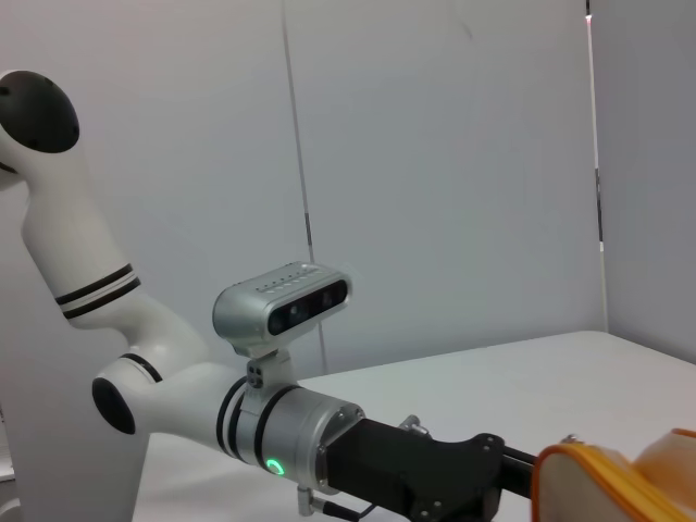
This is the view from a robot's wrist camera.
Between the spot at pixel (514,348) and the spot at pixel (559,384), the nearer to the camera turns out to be the spot at pixel (559,384).
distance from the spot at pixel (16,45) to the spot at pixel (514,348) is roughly 77.1cm
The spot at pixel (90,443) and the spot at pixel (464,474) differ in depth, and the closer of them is the spot at pixel (464,474).
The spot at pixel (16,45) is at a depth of 80.9cm.
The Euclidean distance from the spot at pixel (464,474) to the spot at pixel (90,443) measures 67.3cm.
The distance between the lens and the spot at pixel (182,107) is 85.2cm.
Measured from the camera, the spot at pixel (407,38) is 88.8cm away.
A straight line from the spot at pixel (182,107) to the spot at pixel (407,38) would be 31.1cm long.
